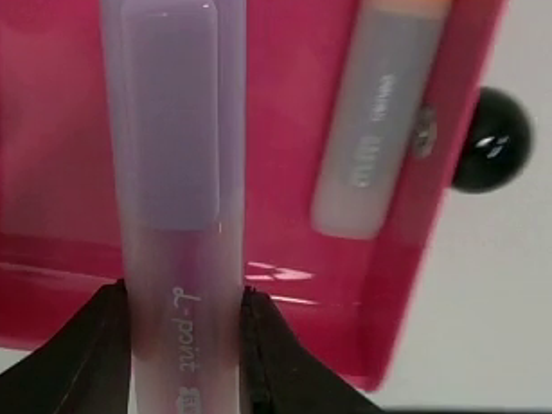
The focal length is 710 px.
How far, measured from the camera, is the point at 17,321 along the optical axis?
0.737 feet

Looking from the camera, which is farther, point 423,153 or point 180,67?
point 423,153

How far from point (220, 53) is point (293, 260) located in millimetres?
130

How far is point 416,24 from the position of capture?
177 millimetres

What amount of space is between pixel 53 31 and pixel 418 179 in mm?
111

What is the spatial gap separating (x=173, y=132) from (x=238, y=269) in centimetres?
3.2

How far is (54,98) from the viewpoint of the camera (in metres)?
0.209

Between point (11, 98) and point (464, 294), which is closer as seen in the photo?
point (11, 98)

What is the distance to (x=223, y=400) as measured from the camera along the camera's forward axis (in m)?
0.142

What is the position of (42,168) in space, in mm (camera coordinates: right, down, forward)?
(-75, -12, 220)

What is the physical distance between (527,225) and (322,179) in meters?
0.099

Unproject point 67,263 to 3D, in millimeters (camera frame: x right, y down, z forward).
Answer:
(-71, 19, 235)

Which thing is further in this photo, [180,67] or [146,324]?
[146,324]

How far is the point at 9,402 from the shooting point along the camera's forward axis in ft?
0.274

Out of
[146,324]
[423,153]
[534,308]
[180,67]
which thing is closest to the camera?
[180,67]

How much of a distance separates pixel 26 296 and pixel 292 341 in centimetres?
14.9

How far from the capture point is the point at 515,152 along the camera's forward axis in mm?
197

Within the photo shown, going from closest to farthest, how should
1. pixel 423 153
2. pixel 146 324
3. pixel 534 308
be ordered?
pixel 146 324
pixel 423 153
pixel 534 308

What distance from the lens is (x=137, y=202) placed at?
4.64 inches

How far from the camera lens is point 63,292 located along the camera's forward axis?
0.235m

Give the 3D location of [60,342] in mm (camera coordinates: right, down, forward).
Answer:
(-34, 21, 107)

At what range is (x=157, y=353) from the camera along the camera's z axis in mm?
135

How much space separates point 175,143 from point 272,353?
0.120ft
